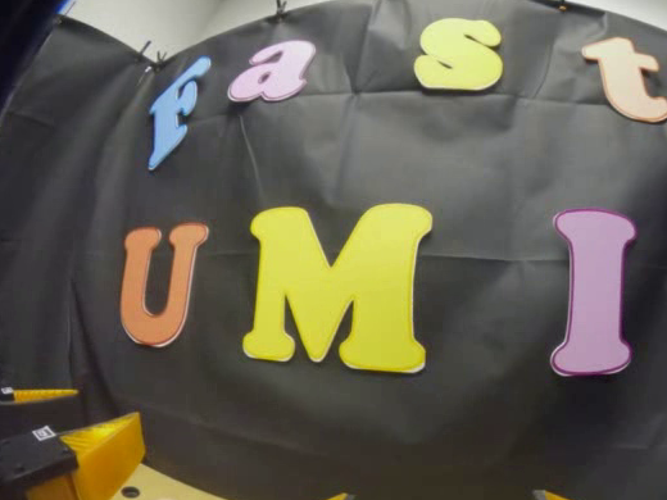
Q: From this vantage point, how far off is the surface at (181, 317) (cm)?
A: 88.9 centimetres
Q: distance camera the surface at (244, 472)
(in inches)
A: 30.2 inches
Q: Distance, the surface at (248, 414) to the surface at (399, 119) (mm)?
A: 718 millimetres
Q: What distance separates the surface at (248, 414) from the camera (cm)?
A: 77.1 centimetres
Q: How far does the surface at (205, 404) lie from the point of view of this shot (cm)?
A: 82.3 centimetres
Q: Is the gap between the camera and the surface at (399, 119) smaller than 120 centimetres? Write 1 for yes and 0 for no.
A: 1
